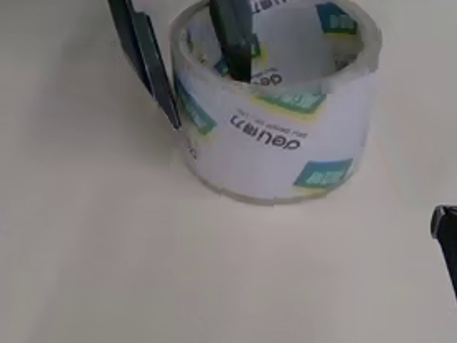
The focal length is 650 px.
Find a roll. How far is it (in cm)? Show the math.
Location: (276, 116)
Endpoints: (175, 93), (373, 93)
Size in pixels = 373 - 175 = 198 px
Physical size ≈ 7.8 cm
Depth = focal length × physical size / size in pixels = 650 × 7.8 / 198 = 25.6 cm
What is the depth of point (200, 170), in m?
0.286
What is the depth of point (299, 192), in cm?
27.2
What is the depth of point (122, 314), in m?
0.249
